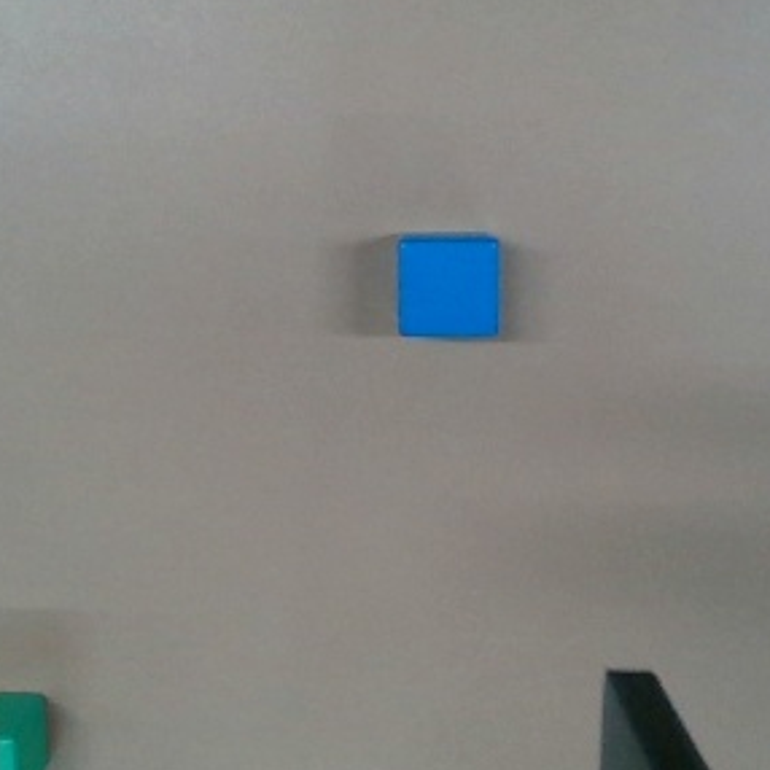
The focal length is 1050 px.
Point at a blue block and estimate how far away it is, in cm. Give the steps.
Location: (450, 273)
Edges: (449, 235), (449, 337)
Size in pixels = 337 − 235 = 102 px
Actual size ≈ 5.1 cm
Depth = focal length × actual size ÷ size in pixels = 1050 × 5.1 ÷ 102 = 52.5 cm
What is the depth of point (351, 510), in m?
0.588
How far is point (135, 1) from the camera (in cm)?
54.5
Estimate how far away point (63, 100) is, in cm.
55.4
